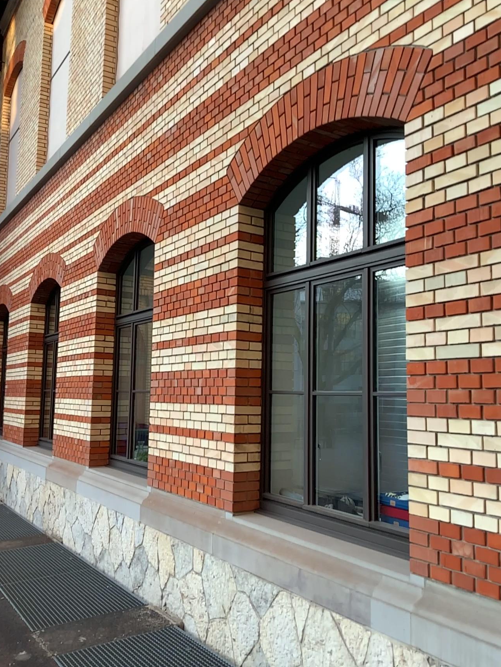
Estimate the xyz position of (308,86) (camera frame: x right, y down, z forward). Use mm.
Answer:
(389, -1650, 4122)

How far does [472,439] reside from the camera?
284 cm

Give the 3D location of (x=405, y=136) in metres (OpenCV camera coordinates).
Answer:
(0.85, -1.09, 3.41)

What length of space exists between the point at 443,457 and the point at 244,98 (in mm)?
3180

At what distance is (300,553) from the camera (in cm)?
374

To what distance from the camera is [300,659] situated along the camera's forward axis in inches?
141

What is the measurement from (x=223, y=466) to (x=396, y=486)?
145 centimetres

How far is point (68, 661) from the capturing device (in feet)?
13.5

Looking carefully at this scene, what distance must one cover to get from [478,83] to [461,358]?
1.31 meters

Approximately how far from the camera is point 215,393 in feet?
16.0

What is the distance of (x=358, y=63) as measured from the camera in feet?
12.2

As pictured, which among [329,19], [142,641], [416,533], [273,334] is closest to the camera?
[416,533]

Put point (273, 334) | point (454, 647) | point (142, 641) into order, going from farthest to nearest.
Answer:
point (273, 334)
point (142, 641)
point (454, 647)

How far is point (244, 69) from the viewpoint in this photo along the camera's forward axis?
4835mm

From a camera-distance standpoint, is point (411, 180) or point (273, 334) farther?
point (273, 334)

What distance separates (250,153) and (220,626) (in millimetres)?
3449

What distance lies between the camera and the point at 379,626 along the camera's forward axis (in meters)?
3.11

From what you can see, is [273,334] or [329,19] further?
[273,334]

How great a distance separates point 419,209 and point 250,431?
2214 millimetres

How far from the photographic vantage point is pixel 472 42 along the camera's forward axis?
2.99m

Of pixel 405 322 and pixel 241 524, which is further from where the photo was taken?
pixel 241 524

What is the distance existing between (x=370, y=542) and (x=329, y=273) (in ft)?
5.74

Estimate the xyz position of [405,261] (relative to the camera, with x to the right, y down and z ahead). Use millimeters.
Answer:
(813, -377, 3251)
